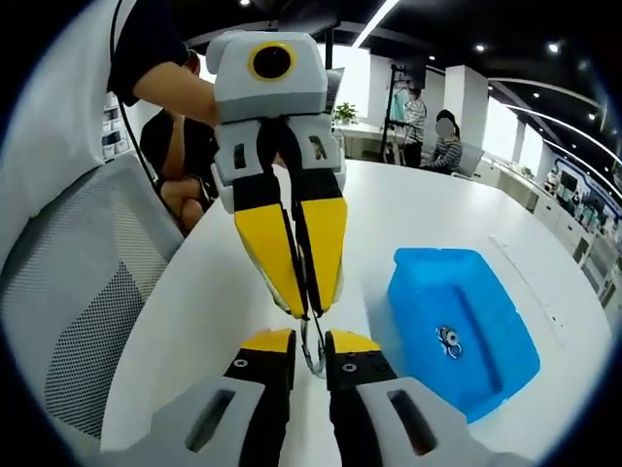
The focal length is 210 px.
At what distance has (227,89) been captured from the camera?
0.321 ft

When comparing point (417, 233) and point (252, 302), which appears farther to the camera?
point (417, 233)

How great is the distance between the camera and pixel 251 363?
2.77 inches

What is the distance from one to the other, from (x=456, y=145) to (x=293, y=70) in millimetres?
2114

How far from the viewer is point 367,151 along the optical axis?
99.81 inches

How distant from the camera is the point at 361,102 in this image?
11.347 feet

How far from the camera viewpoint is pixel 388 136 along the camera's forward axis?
1.832 m

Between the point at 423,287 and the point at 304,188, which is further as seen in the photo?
the point at 423,287

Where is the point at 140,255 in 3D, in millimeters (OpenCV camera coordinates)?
(-233, 24, 207)

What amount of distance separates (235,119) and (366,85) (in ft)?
14.782

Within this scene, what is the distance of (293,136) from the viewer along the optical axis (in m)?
0.118

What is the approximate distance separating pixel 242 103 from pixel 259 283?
0.173m

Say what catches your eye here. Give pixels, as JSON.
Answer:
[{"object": "container", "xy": [486, 293]}, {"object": "metal tweezers", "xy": [311, 342]}, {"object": "grey mesh chair", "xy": [68, 293]}]

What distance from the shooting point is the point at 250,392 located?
49 millimetres

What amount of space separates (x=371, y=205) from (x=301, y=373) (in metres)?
0.320

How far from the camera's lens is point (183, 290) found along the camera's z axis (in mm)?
192

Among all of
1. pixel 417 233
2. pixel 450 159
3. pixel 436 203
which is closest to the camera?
pixel 417 233

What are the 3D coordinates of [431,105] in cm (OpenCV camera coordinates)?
(253.0, -278.6, 311.7)
